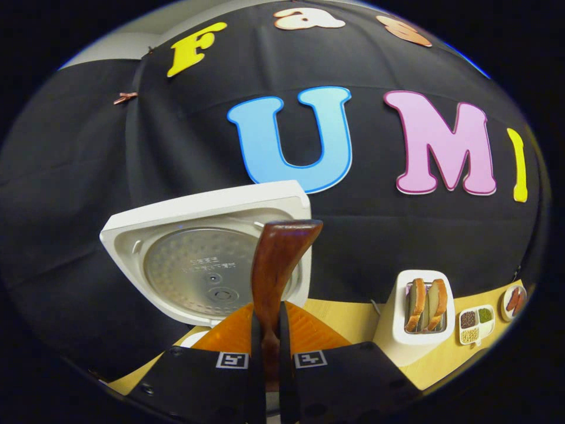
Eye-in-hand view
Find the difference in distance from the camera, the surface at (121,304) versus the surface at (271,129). 9.9 centimetres
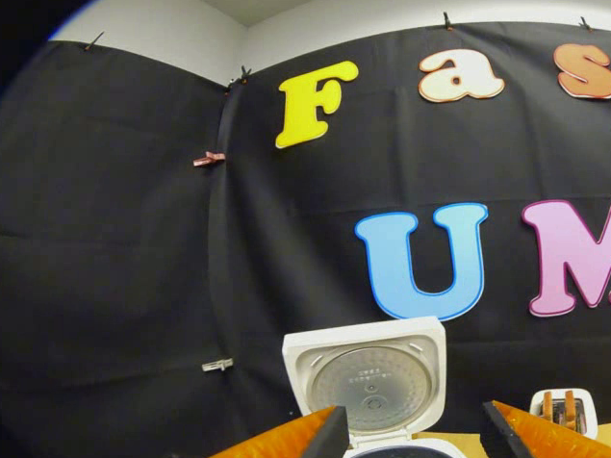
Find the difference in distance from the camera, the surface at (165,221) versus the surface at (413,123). 15.4 centimetres
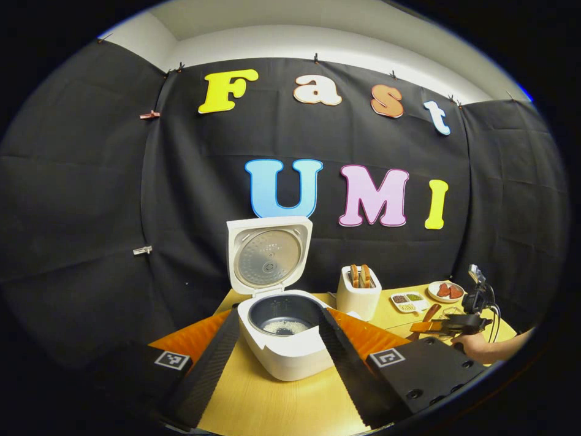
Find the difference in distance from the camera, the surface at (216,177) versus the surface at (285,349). 50.9 centimetres
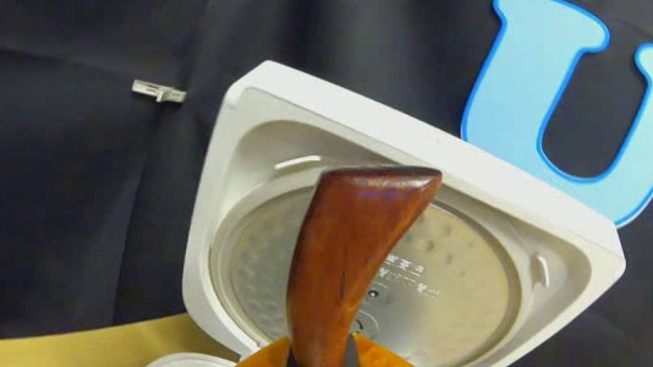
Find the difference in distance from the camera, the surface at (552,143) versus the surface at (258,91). 30.5 centimetres
